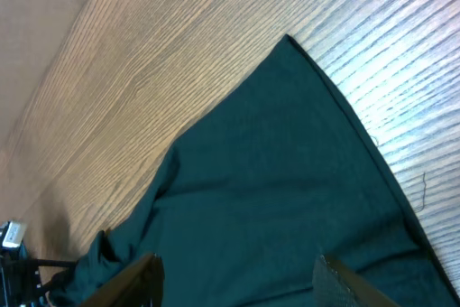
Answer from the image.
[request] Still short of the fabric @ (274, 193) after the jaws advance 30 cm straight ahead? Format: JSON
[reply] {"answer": false}
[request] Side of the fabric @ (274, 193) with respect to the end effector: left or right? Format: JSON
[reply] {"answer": "right"}
